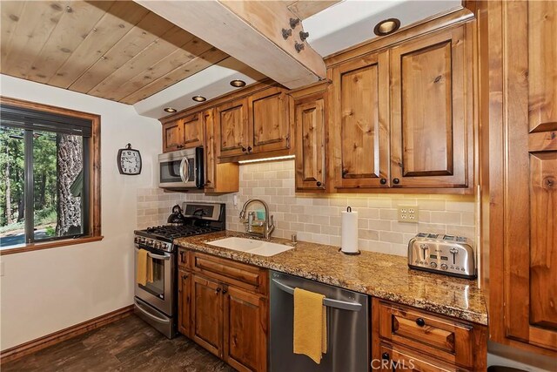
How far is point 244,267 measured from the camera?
5.83 ft

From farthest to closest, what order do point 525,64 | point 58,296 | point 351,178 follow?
point 58,296 > point 351,178 > point 525,64

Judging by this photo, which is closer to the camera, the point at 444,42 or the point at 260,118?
the point at 444,42

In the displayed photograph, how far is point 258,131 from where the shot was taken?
7.02ft

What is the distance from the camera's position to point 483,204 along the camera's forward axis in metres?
1.08

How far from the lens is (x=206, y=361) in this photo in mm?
2080

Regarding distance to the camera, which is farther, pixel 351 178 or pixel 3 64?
pixel 3 64

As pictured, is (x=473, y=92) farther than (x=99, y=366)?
No

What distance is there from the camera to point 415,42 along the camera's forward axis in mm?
1385

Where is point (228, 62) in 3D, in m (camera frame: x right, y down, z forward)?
(-0.38, -0.95, 1.92)

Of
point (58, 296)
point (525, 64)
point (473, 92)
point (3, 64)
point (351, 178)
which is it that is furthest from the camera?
point (58, 296)

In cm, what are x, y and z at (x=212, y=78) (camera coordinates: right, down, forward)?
(-55, -89, 209)

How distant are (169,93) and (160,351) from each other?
2.40 metres

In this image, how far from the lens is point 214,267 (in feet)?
6.52

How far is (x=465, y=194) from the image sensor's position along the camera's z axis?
4.48 feet

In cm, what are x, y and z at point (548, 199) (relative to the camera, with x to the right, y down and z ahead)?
(90, 5, 83)

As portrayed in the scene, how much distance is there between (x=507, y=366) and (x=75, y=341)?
11.1 ft

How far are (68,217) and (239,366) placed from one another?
2.26 metres

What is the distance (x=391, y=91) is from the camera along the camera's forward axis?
4.81 feet

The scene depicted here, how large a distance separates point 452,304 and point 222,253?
4.71 feet

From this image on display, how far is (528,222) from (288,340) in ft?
4.44

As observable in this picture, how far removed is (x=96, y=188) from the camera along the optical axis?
2641 mm

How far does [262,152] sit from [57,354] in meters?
2.52
